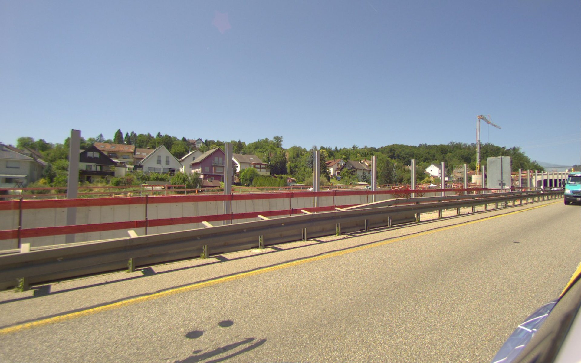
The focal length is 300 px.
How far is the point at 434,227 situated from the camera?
9.72 metres

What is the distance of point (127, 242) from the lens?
28.1 m

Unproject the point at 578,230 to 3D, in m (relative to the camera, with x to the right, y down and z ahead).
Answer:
(9.04, 1.55, 9.30)

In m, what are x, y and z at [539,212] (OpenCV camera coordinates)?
(12.38, 1.62, 14.68)

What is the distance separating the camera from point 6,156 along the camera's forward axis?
2192 inches

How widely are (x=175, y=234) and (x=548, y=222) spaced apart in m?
29.4

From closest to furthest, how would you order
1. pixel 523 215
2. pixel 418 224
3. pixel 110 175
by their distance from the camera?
pixel 418 224 < pixel 523 215 < pixel 110 175

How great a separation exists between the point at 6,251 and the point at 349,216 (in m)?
27.7

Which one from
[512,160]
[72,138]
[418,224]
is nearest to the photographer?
[72,138]

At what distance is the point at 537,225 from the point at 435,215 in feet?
11.6

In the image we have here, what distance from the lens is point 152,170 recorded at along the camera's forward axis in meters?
78.0

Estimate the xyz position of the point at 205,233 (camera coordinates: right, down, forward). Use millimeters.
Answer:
(-8969, 5830, 33057)

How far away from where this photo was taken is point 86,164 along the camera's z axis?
69.5m

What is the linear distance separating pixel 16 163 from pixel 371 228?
71.6 metres

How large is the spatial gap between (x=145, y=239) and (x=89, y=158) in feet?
173

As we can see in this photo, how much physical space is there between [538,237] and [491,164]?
13915mm

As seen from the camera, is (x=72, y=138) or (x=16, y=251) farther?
(x=16, y=251)

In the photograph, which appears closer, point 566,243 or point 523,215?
point 566,243

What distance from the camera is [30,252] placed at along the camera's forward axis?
77.7 ft

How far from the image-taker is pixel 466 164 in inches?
1102

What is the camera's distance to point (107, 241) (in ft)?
88.9

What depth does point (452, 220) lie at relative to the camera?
37.7 feet
